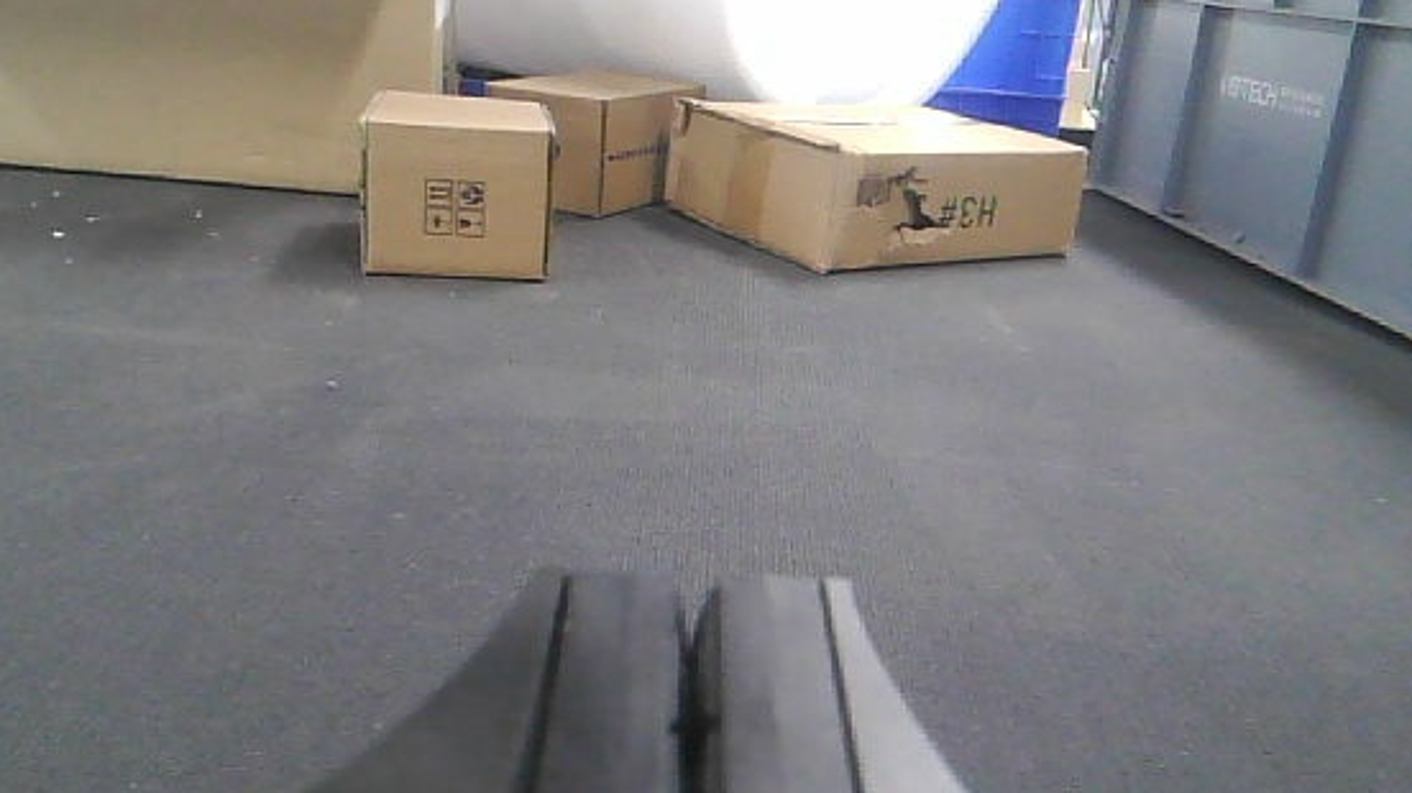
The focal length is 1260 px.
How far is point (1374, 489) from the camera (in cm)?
58.2
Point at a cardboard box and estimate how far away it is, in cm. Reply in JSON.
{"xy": [822, 185], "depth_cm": 87.0}
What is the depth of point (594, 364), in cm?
65.9
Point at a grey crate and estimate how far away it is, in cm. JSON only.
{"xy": [1316, 121], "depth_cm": 90.7}
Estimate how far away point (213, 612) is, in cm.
40.1
